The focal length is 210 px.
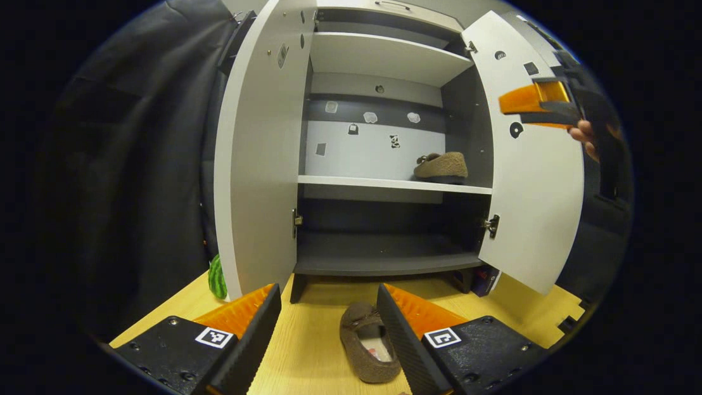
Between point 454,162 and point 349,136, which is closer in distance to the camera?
point 454,162

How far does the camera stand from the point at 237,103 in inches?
4.40

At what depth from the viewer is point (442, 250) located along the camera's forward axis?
0.465 meters

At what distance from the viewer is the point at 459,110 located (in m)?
0.524

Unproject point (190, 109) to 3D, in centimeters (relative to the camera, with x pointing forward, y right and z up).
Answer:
(46.5, -53.7, 35.3)

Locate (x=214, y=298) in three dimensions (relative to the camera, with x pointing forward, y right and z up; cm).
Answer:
(33.4, -31.0, -27.1)

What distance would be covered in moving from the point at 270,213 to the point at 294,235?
16.0 cm

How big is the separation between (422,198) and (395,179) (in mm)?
113

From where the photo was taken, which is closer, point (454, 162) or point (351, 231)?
point (454, 162)

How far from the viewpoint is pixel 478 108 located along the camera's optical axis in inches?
16.81

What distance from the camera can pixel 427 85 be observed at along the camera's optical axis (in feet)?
1.991

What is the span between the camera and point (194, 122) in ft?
1.636

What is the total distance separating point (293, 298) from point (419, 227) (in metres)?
0.468

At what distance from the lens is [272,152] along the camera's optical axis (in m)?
0.208

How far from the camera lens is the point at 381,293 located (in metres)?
0.135

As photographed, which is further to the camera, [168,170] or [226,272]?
[168,170]

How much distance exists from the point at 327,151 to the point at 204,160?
17.38 inches

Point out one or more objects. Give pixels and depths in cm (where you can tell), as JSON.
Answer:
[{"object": "pale wood-grain floor", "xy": [304, 375]}, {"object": "shoe cabinet", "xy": [380, 58], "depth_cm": 47.3}, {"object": "striped green ball", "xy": [215, 276], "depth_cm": 33.4}, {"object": "brown slipper", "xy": [367, 343], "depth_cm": 27.4}]
